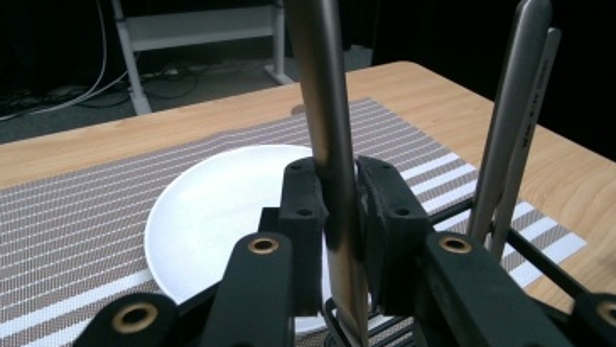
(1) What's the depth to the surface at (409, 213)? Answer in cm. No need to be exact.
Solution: About 8 cm from the camera.
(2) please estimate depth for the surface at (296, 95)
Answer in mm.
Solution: 505 mm, roughly.
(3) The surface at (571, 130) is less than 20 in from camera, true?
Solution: No
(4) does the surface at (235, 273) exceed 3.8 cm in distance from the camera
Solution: Yes
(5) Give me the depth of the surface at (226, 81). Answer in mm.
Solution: That's 1916 mm.
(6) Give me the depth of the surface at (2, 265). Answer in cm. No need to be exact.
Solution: 26 cm from the camera.
